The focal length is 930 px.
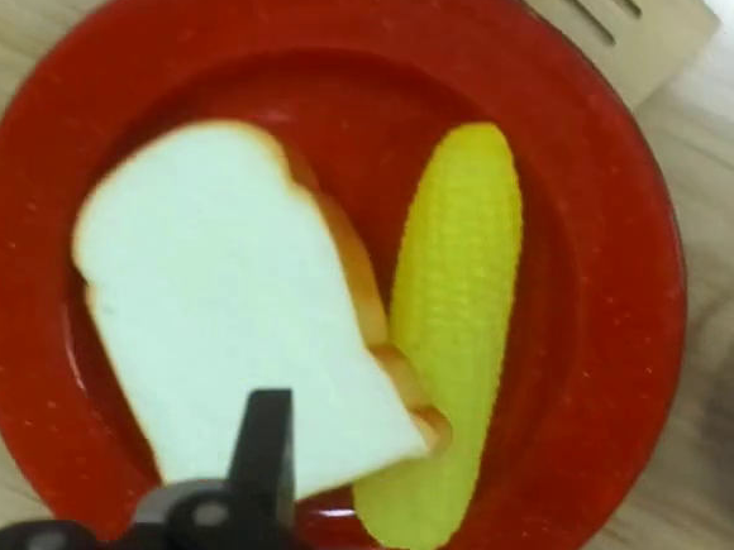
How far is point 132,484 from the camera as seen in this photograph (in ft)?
1.185

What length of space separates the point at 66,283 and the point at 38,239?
1.9 centimetres

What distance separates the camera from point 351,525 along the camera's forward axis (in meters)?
0.363

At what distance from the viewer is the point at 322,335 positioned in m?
0.296

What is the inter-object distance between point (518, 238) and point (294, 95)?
0.307ft

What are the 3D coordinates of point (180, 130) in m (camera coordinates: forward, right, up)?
(0.305, -0.060, 0.047)

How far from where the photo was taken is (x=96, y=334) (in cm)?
35.4

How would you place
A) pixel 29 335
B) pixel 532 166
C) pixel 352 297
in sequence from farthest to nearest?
pixel 29 335 > pixel 532 166 > pixel 352 297

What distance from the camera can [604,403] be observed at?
0.330m

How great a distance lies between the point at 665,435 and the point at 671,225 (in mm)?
85

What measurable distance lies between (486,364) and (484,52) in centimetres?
10.4

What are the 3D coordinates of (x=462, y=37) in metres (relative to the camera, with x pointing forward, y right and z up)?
(0.308, 0.032, 0.078)

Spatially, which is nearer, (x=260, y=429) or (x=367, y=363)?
(x=260, y=429)

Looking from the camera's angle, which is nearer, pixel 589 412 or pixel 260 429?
pixel 260 429

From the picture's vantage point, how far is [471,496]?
0.354 metres

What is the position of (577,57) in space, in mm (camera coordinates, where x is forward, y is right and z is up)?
(303, 68, 70)

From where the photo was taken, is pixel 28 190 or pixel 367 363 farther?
pixel 28 190

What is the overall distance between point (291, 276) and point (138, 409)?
7.9cm

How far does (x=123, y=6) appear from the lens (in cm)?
32.2

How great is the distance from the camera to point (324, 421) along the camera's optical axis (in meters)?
0.302

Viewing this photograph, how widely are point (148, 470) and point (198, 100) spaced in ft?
0.475

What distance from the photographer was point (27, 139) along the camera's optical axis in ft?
1.096

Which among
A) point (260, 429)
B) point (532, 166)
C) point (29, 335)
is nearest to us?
point (260, 429)
